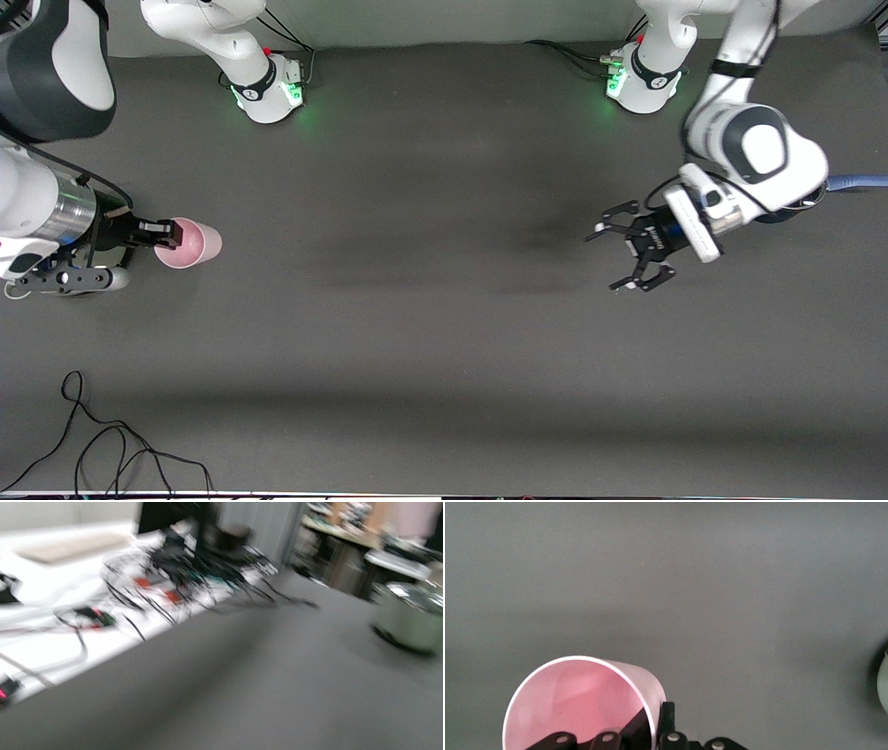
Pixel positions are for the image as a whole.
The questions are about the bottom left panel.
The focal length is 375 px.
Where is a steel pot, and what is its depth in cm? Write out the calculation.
Pixel: (413, 614)
Opposite edges: (408, 649), (426, 590)
Apparent span = sqrt((426 - 408)**2 + (649 - 590)**2) = 62 px
Physical span ~ 18.6 cm
Depth = focal length * physical span / apparent span = 375 * 18.6 / 62 = 112.5 cm
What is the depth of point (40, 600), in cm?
87.3
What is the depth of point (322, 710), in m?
0.758
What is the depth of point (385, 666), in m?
1.004
